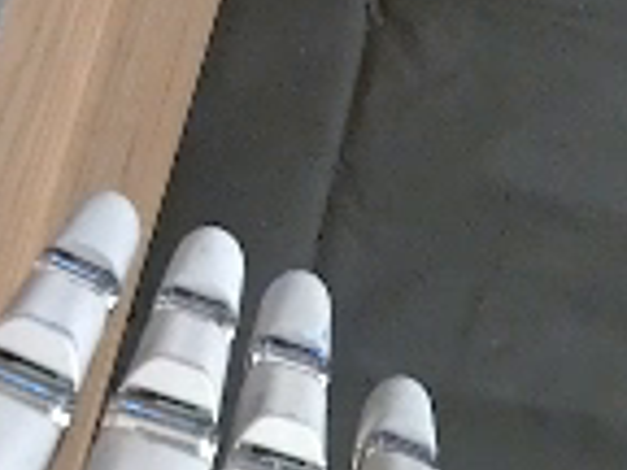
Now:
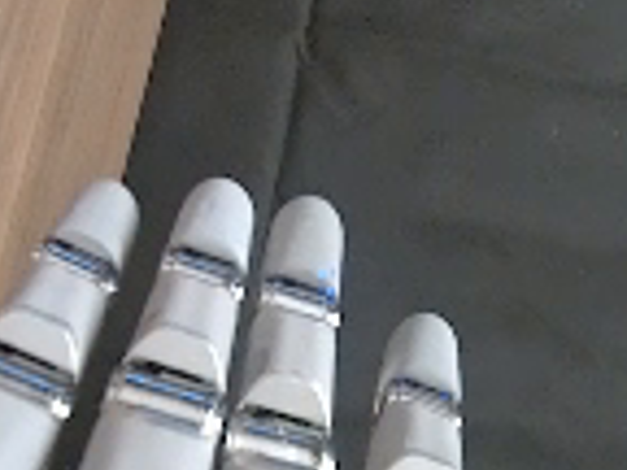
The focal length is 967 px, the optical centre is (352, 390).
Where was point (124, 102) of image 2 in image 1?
[188, 46]
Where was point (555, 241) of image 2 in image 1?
out of view
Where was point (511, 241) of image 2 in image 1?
[586, 216]
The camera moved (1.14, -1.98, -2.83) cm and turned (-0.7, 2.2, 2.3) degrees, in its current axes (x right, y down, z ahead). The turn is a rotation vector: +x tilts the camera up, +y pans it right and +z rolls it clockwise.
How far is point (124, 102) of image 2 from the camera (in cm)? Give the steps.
In image 1: (188, 46)
Lens distortion: small, but non-square pixels can throw off triangulation
Depth ≈ 49.6 cm
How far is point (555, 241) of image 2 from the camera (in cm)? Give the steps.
In image 1: out of view, so can't triangulate
Depth ≈ 56.7 cm
